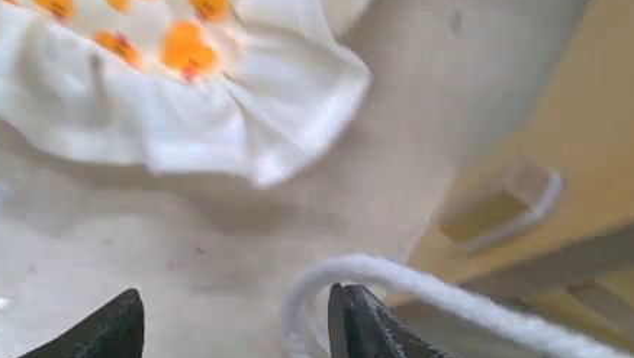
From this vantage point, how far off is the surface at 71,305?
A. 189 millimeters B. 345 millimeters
A
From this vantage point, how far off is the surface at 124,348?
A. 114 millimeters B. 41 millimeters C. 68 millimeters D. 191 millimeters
A
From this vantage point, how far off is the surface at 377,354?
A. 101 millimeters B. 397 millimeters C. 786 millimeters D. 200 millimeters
A
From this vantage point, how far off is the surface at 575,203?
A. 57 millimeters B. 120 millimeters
B
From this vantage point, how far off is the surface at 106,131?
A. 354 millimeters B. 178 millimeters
B
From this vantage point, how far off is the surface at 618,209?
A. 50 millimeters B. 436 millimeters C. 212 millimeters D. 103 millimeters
D
